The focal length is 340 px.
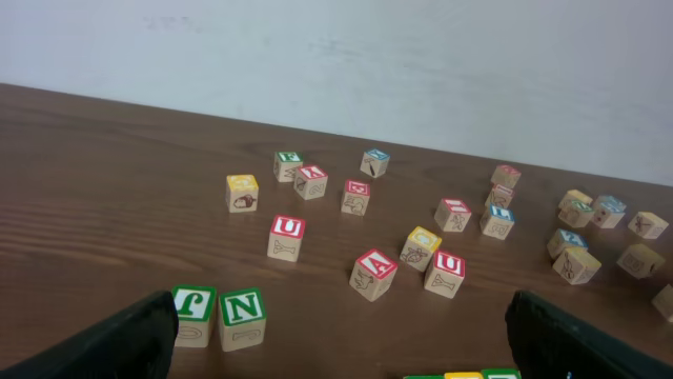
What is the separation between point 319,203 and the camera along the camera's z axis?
1.396 feet

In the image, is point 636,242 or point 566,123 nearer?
point 636,242

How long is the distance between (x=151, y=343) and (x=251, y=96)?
534 mm

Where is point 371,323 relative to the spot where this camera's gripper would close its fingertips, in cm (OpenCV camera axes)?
(2.9, 8.1, 19.7)

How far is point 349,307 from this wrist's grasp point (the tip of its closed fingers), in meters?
0.218

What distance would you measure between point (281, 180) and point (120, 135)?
236 millimetres

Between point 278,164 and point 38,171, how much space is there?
26.1 cm

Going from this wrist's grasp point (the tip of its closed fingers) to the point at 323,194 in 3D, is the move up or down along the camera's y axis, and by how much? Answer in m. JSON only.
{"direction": "up", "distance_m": 0.028}

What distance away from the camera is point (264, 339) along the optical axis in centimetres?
26.0

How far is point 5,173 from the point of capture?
35.5cm

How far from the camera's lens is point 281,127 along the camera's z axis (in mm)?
596

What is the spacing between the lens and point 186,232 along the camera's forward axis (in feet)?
1.109

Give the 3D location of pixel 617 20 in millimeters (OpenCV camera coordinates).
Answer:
(465, -282, 563)

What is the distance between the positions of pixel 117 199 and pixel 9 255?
0.099m

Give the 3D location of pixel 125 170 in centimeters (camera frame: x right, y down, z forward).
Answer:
(-25.3, -2.4, 40.3)

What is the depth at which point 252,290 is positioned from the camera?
258 mm

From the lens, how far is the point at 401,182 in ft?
1.701

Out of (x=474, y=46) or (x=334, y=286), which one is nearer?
(x=334, y=286)

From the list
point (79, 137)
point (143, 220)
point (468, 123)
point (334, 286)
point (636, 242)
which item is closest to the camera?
point (334, 286)

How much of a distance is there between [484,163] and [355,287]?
1.457 feet

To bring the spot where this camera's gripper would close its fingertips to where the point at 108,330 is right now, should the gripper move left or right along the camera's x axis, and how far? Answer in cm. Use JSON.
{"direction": "left", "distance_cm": 4.8}

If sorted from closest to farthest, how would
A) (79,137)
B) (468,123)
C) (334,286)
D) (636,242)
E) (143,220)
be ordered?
(334,286)
(143,220)
(79,137)
(636,242)
(468,123)

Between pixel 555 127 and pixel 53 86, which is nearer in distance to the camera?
pixel 53 86

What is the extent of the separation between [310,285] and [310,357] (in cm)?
6.9

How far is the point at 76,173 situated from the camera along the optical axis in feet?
1.242

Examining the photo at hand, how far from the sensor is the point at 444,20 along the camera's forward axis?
0.539m

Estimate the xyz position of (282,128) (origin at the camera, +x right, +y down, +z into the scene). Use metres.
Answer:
(-0.097, -0.106, 0.592)
